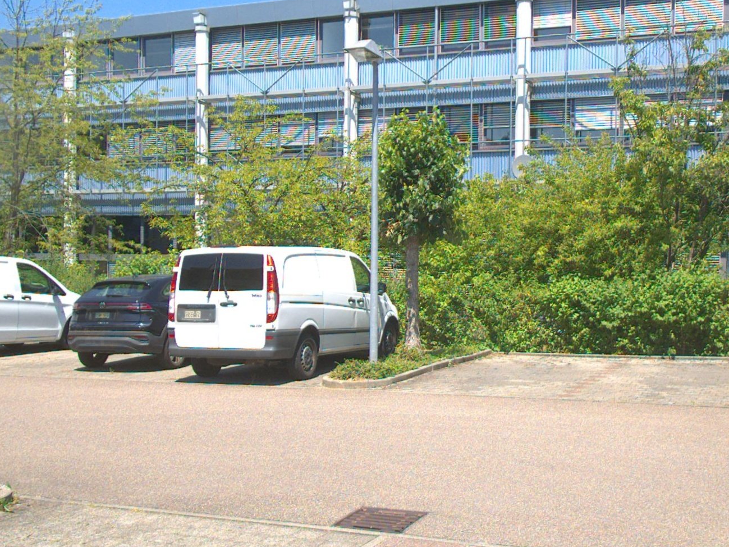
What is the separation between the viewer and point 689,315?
15188 millimetres

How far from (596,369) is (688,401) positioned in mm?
3295

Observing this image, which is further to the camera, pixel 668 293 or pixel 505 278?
pixel 505 278

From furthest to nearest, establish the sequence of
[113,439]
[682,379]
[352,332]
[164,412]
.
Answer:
1. [352,332]
2. [682,379]
3. [164,412]
4. [113,439]

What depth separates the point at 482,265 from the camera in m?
18.7

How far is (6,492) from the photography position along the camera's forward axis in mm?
6812

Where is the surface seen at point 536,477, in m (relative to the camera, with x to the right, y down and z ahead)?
(1.35, 1.52, 7.01)

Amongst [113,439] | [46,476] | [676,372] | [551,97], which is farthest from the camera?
[551,97]

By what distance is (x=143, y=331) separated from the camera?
1467cm

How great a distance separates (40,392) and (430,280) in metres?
7.65

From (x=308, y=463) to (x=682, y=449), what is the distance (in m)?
3.29

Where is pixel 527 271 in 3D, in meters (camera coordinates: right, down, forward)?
(3.43, -0.03, 18.81)

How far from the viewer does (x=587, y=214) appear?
17.3 m

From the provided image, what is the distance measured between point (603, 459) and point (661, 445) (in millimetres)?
857

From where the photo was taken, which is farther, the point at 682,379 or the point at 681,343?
the point at 681,343

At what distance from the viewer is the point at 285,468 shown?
7.66 meters

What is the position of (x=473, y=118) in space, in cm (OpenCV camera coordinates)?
(418, -568, 3469)

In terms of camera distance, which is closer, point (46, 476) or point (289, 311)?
point (46, 476)

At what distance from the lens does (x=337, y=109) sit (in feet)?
102

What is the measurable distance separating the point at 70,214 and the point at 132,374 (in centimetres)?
1822

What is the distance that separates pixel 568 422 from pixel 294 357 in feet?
16.4

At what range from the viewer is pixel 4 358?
17.8m

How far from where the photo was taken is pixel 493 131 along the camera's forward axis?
3005 centimetres
